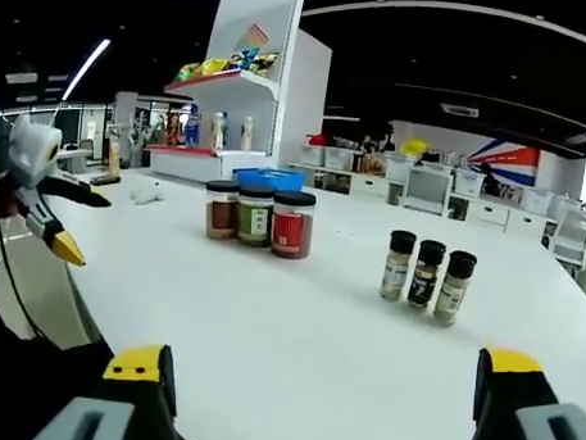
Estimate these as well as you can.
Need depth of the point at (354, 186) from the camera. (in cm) Roughly 265.1 centimeters
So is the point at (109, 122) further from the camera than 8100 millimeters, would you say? No
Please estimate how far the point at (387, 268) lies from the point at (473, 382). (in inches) Roughly 8.7 inches
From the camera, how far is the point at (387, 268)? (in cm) Roughly 39.8 centimeters
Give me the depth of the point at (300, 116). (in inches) Roughly 129.9 inches
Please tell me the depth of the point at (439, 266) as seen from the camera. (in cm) Roughly 34.3 centimeters
